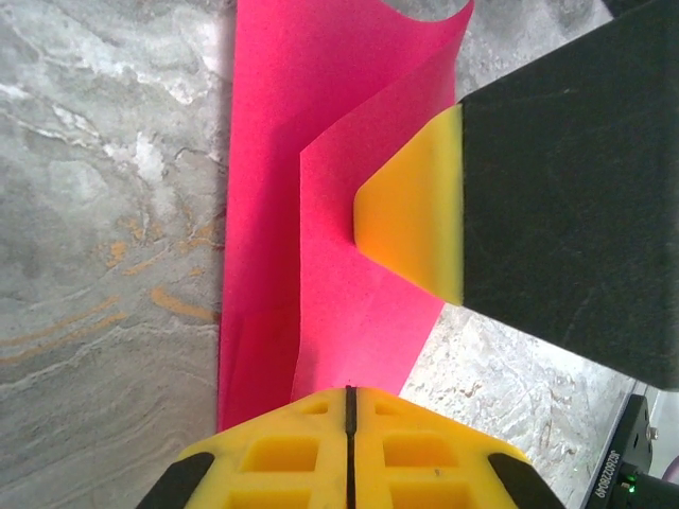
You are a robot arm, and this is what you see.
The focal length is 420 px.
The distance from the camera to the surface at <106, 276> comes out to 7.9 cm.
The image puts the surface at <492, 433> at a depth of 18.4 cm.
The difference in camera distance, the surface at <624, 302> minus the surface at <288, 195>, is -4.5 cm.
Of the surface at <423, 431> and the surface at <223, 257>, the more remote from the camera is the surface at <223, 257>.
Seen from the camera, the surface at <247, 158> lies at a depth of 9.8 cm.
